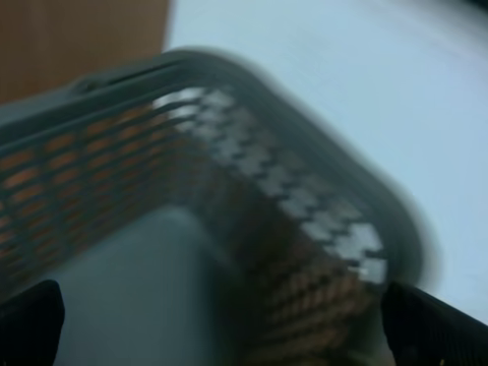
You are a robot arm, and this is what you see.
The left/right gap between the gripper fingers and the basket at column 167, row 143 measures 6.3 cm to the left.
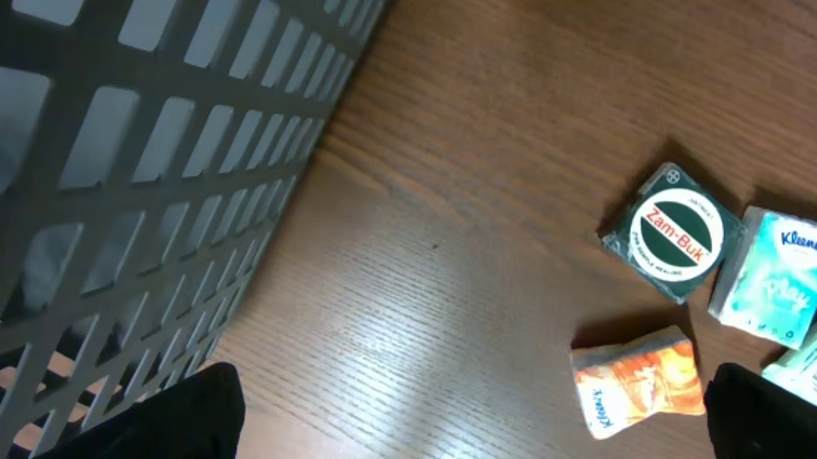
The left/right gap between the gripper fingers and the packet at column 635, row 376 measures 10.1 cm to the right.
